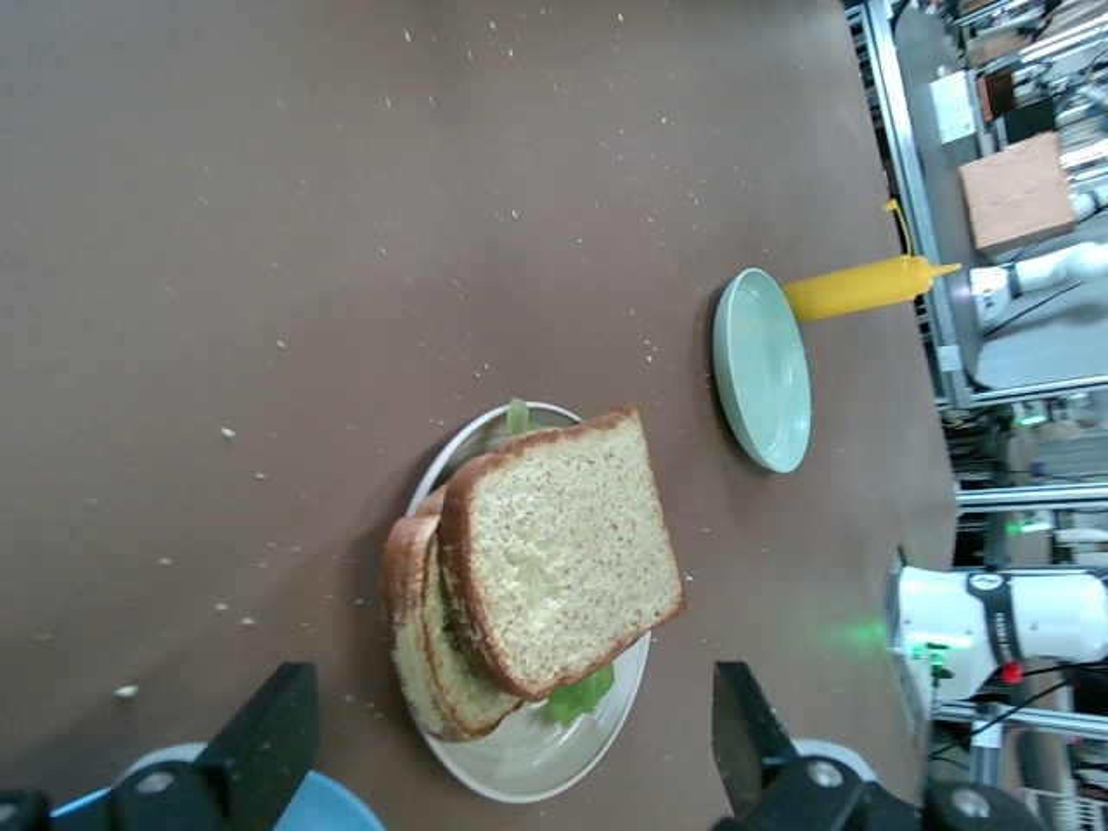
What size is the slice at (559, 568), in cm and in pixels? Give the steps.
Actual size: about 11.0 cm
Opposite edges: (523, 436), (588, 673)
Apparent size = sqrt((588 - 523)^2 + (673 - 436)^2) = 246 px
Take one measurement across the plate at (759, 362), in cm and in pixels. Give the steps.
Actual size: about 19.1 cm
Opposite edges: (744, 271), (777, 471)
Apparent size = sqrt((777 - 744)^2 + (471 - 271)^2) = 203 px
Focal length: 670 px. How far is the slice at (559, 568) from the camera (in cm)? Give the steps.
Depth = focal length * actual size / apparent size = 670 * 11.0 / 246 = 30.0 cm
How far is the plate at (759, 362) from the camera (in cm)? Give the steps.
Depth = focal length * actual size / apparent size = 670 * 19.1 / 203 = 63.0 cm
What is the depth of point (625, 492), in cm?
34.2
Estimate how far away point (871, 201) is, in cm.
126.4
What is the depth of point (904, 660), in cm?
94.5
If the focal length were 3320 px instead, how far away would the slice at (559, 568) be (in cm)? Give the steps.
Depth = focal length * actual size / apparent size = 3320 * 11.0 / 246 = 148.5 cm
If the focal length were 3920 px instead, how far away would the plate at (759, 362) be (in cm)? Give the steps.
Depth = focal length * actual size / apparent size = 3920 * 19.1 / 203 = 368.8 cm
